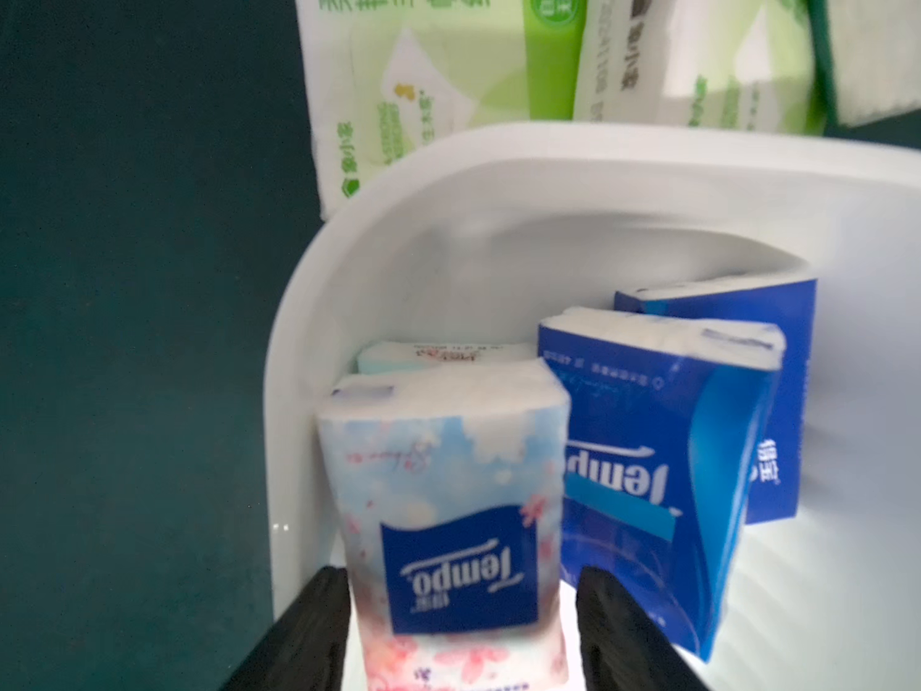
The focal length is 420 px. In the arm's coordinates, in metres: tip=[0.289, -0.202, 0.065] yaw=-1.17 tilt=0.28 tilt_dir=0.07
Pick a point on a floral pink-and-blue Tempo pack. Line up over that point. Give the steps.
Floral pink-and-blue Tempo pack: at (442, 501)
Spot straight below the gripper: (466, 595)
Offset right in the image ~ -0.005 m
Offset up in the image ~ 0.026 m
Image right, in the arm's axes = (cos(yaw), sin(yaw)) = (cos(-1.17), sin(-1.17)) = (0.390, -0.921)
Image up, in the arm's axes = (-sin(yaw), cos(yaw)) = (0.921, 0.390)
Move = offset right * image right + offset up * image up = -0.005 * (0.390, -0.921) + 0.026 * (0.921, 0.390) = (0.022, 0.015) m
Target = tip + move = (0.289, -0.202) + (0.022, 0.015) = (0.311, -0.187) m
Length of the move = sqrt(0.022**2 + 0.015**2) = 0.027 m
Lined up before the move (within 0.02 m)? 0.027 >= 0.02, so no
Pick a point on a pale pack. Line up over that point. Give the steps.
Pale pack: at (442, 352)
Spot straight below the gripper: (466, 595)
Offset right in the image ~ -0.004 m
Offset up in the image ~ 0.049 m
Image right, in the arm's axes = (cos(yaw), sin(yaw)) = (cos(-1.17), sin(-1.17)) = (0.390, -0.921)
Image up, in the arm's axes = (-sin(yaw), cos(yaw)) = (0.921, 0.390)
Move = offset right * image right + offset up * image up = -0.004 * (0.390, -0.921) + 0.049 * (0.921, 0.390) = (0.044, 0.023) m
Target = tip + move = (0.289, -0.202) + (0.044, 0.023) = (0.333, -0.179) m
Length of the move = sqrt(0.044**2 + 0.023**2) = 0.050 m
Lined up before the move (within 0.02 m)? 0.050 >= 0.02, so no
